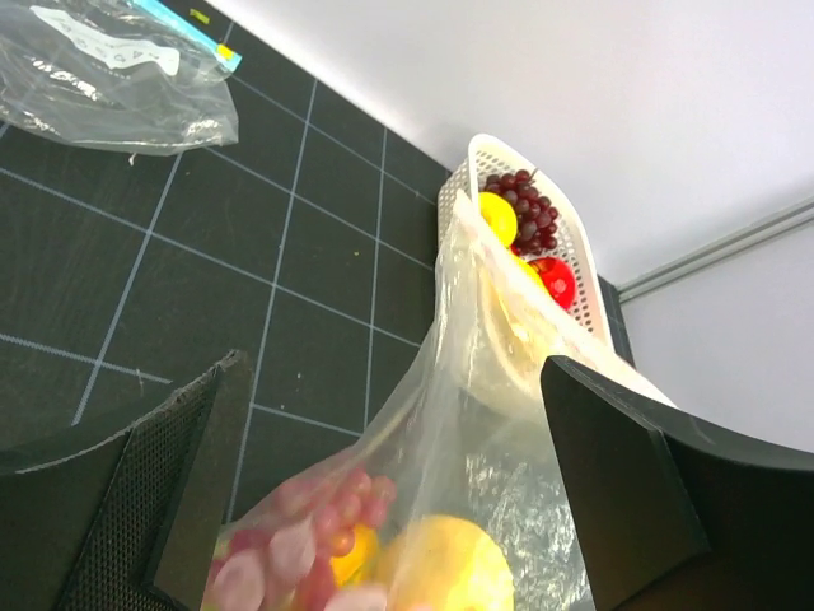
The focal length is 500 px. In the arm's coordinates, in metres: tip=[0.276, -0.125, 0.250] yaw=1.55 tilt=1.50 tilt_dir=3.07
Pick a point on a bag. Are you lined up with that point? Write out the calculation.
Bag: pixel (99, 75)
Spot straight below the gripper: (144, 510)
Gap right in the picture ~ -0.125 m
Gap up in the picture ~ 0.292 m
Picture right, in the arm's axes = (cos(yaw), sin(yaw)) = (cos(1.55), sin(1.55)) = (0.021, 1.000)
Picture up, in the arm's axes = (-sin(yaw), cos(yaw)) = (-1.000, 0.021)
Move = gap right * picture right + gap up * picture up = -0.125 * (0.021, 1.000) + 0.292 * (-1.000, 0.021) = (-0.295, -0.119) m
New position = tip + move = (0.276, -0.125) + (-0.295, -0.119) = (-0.019, -0.244) m
Length of the move = sqrt((-0.295)**2 + (-0.119)**2) = 0.318 m
Lined up (within 0.02 m)? 0.318 >= 0.02, so no
